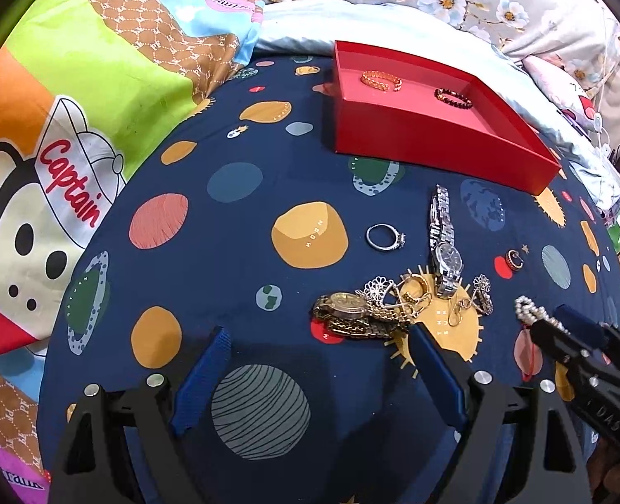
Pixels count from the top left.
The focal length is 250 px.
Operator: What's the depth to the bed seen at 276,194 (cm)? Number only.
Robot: 16.8
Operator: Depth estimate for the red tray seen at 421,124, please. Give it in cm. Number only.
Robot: 16.0
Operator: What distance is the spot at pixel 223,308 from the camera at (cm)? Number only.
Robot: 12.6
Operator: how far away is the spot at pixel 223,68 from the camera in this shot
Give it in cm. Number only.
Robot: 26.9
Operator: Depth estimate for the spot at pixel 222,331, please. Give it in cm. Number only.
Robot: 10.2
